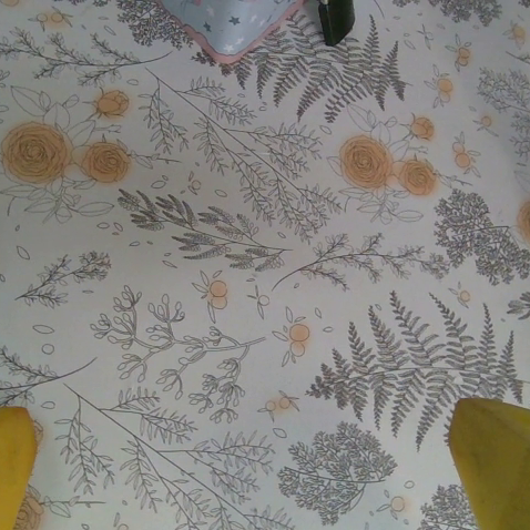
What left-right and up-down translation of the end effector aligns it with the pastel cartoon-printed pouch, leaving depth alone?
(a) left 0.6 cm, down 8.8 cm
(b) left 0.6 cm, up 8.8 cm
b

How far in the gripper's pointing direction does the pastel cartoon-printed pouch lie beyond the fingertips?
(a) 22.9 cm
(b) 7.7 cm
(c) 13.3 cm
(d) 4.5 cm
a

